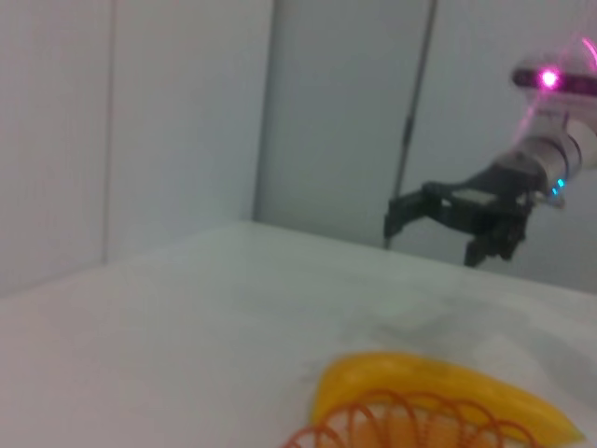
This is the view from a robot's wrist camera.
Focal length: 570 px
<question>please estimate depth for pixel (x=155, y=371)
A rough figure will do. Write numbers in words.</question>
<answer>Eighteen inches</answer>
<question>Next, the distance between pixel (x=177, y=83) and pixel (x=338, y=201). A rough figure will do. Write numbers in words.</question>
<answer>Fourteen inches</answer>
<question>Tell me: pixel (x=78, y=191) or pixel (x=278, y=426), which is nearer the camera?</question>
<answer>Pixel (x=278, y=426)</answer>
